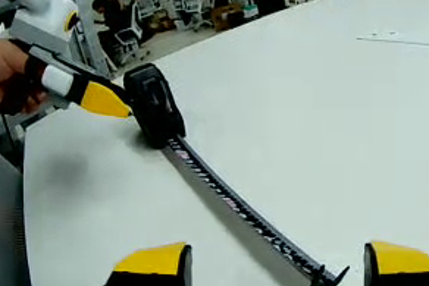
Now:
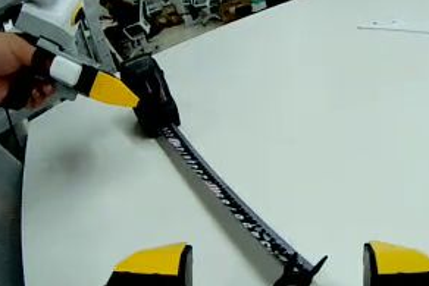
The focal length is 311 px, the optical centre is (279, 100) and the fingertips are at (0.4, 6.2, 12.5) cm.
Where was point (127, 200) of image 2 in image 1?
[135, 211]
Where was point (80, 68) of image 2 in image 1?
[71, 77]
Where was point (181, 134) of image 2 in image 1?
[188, 146]
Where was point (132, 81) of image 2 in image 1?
[137, 91]
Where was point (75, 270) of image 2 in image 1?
[80, 279]
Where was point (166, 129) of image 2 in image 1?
[172, 141]
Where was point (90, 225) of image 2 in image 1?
[93, 234]
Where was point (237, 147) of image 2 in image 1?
[246, 159]
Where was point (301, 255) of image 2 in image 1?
[325, 267]
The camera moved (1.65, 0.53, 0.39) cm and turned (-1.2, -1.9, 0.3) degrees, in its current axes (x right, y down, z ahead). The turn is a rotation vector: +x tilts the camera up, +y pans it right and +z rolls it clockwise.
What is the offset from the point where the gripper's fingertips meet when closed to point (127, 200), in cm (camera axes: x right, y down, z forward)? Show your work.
Match in image 1: (135, 211)
Lens distortion: too large to triangulate
Depth ~ 23.3 cm
Right of the camera ~ -13.0 cm
Down from the camera ~ 8.5 cm
From the fingertips = (right, down, depth) - fingertips = (-13.0, 8.5, 23.3) - (0.4, 6.2, 12.5) = (-13.4, 2.3, 10.8) cm
Would the fingertips close on that exact spot? no
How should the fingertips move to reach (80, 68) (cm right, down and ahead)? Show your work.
Match in image 1: (71, 77)
Lens distortion: too large to triangulate
Depth ~ 26.4 cm
Right of the camera ~ -19.9 cm
Down from the camera ~ -3.3 cm
From the fingertips = (right, down, depth) - fingertips = (-19.9, -3.3, 26.4) - (0.4, 6.2, 12.5) = (-20.3, -9.5, 13.9) cm
Would the fingertips close on that exact spot? no
